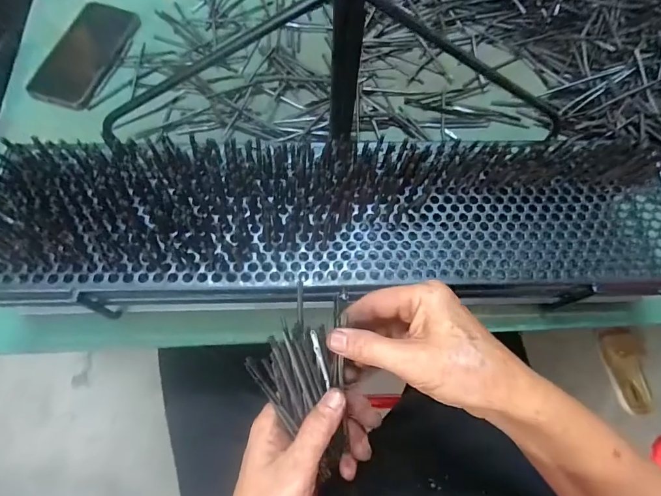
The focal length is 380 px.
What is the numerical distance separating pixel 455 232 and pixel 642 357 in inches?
38.29

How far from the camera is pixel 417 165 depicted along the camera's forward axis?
0.350m

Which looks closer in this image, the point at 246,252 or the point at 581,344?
the point at 246,252

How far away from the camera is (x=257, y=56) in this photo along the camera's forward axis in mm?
508

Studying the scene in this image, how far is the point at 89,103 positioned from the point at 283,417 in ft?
1.467

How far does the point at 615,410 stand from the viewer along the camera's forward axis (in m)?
0.949

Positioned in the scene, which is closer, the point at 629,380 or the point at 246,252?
the point at 246,252

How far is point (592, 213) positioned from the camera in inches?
13.49

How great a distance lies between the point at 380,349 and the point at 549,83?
1.496ft

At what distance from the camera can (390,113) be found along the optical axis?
1.573ft

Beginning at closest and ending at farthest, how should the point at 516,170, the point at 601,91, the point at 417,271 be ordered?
the point at 417,271 < the point at 516,170 < the point at 601,91

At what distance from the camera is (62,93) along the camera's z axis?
18.86 inches

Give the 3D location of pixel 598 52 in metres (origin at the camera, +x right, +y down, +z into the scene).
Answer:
(0.337, -0.246, 0.482)

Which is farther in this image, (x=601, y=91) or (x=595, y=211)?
(x=601, y=91)

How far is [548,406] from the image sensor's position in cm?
21.8

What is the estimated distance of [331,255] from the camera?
32.2 cm

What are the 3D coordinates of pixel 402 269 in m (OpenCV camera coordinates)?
(0.060, 0.018, 0.319)

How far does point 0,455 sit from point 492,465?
1155 millimetres

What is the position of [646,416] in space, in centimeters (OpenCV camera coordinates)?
(76.8, 40.9, 92.9)

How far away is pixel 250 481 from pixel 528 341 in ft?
3.523

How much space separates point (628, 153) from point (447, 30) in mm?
304

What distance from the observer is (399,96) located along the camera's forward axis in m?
0.491

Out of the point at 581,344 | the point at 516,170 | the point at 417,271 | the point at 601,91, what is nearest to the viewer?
the point at 417,271
